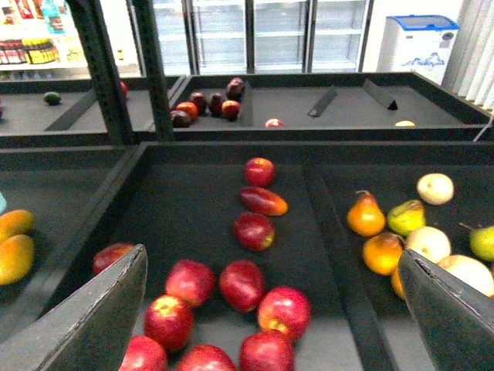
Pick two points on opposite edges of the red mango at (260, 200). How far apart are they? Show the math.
Physical size ~ 12.9 cm
Edges: (238, 194), (287, 208)
Size in the image = sqrt((287 - 238)**2 + (208 - 194)**2) = 51 px
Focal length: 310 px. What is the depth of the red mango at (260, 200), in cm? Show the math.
Depth = focal length * physical size / size in the image = 310 * 12.9 / 51 = 78.4 cm
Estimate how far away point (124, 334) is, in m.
0.085
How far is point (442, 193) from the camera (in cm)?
75.2
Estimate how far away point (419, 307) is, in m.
0.089
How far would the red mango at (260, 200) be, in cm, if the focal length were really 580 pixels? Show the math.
Depth = focal length * physical size / size in the image = 580 * 12.9 / 51 = 146.7 cm
